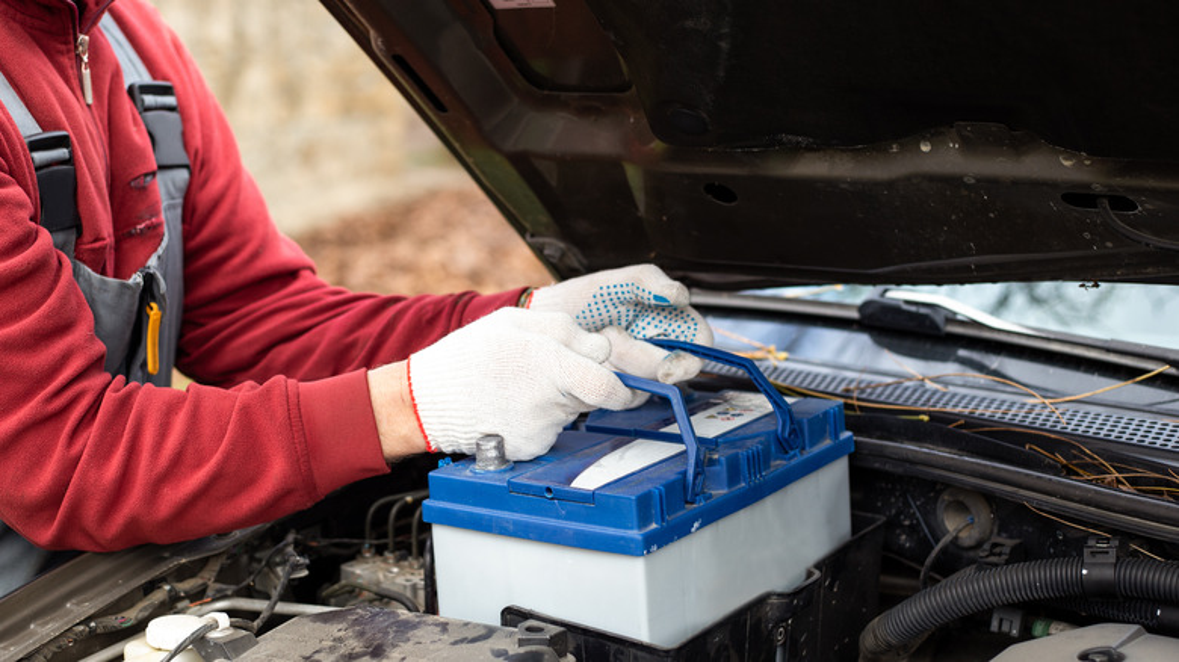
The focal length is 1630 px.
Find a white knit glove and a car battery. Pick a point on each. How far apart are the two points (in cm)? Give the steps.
White knit glove: at (511, 381), depth ~ 106.0 cm
Car battery: at (647, 511), depth ~ 97.6 cm
Offset in the image plane ~ 11.4 cm
Depth offset = 106.0 - 97.6 = 8.4 cm
Straight-line distance = sqrt(offset in the image plane**2 + depth offset**2) = sqrt(11.4**2 + 8.4**2) = 14.2 cm
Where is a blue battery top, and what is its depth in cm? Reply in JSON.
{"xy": [646, 469], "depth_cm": 102.2}
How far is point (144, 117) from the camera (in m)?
1.290
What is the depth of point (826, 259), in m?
1.257
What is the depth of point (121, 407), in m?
1.063
